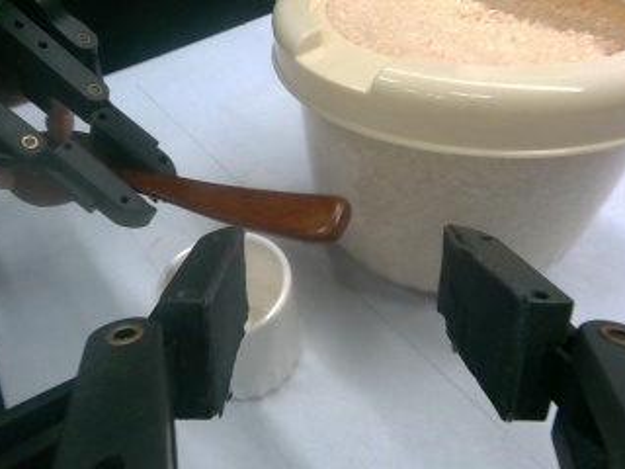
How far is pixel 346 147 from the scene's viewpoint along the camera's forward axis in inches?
7.69

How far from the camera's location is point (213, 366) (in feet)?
0.244

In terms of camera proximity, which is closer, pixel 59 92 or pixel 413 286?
pixel 59 92

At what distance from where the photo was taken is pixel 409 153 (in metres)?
0.173

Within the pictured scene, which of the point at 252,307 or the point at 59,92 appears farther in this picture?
the point at 252,307

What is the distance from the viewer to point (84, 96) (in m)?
0.160

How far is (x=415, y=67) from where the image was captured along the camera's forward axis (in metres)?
0.153

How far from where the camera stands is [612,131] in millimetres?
147

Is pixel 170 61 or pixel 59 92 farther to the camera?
pixel 170 61

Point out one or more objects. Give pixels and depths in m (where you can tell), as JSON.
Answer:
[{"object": "cup", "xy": [270, 301]}, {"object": "spoon", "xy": [254, 210], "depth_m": 0.127}]

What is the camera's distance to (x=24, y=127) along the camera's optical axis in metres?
0.147

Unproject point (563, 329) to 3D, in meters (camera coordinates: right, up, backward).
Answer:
(0.042, -0.016, -0.071)

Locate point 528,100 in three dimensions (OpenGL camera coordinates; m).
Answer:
(0.071, 0.044, -0.141)

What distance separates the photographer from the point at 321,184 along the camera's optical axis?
0.245 m

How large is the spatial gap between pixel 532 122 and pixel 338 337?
157mm

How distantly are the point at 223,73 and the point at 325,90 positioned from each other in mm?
352

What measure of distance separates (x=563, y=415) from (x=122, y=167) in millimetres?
168

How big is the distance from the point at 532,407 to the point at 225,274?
0.061m
